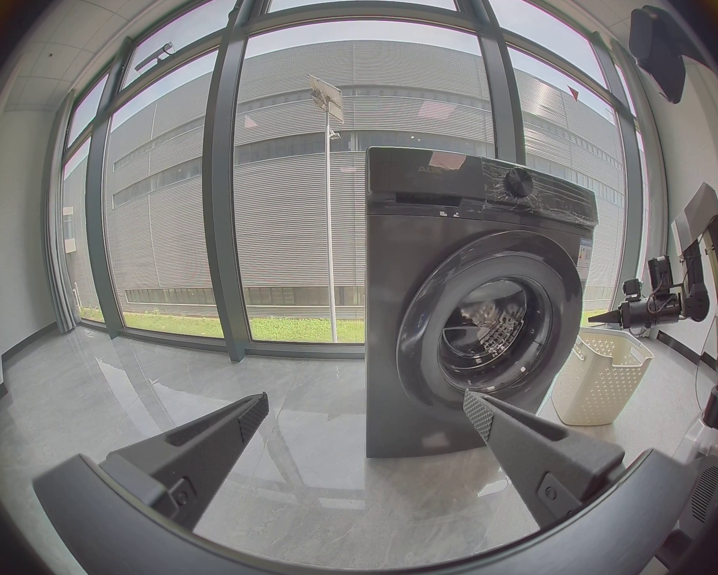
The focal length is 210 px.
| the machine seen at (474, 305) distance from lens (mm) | 410 |
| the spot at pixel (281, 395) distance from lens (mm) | 821 |
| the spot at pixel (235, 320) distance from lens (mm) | 1021 |
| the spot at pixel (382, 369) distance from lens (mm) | 429 |
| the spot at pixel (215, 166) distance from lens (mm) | 782 |
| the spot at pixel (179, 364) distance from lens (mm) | 954 |
